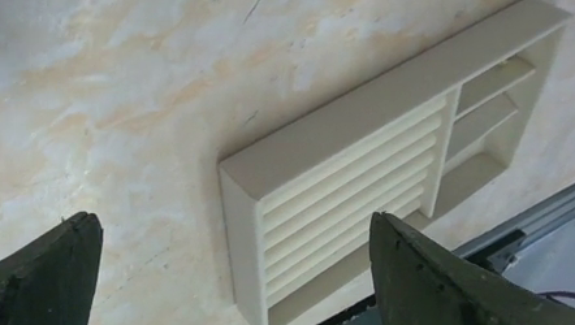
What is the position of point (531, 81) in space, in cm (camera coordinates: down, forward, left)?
(-5.3, 38.2, -15.8)

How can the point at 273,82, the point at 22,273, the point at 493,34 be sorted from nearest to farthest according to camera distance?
1. the point at 22,273
2. the point at 273,82
3. the point at 493,34

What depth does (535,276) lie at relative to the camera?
881 mm

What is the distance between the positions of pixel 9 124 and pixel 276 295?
0.207m

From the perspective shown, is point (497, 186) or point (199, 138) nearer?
point (199, 138)

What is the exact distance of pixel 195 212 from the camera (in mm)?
270

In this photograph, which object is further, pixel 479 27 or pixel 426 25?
pixel 479 27

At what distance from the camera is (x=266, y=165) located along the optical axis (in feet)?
0.847

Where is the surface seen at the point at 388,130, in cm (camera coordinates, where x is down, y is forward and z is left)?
(-1.7, 30.6, -5.3)

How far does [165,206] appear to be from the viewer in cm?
25.2

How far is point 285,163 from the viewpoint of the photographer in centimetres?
26.0

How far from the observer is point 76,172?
20.8 cm

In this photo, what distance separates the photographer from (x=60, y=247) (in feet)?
0.365

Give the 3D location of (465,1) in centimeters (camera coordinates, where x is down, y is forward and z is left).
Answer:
(-8.7, 31.2, -9.5)

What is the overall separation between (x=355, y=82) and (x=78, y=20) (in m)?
0.156

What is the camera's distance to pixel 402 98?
0.962ft

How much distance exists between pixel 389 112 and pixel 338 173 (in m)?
0.042

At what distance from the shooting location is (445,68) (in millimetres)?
309

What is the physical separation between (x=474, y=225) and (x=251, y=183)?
1.207ft

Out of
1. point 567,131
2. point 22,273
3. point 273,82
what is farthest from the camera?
point 567,131

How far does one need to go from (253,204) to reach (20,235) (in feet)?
0.319

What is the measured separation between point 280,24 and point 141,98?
0.216ft
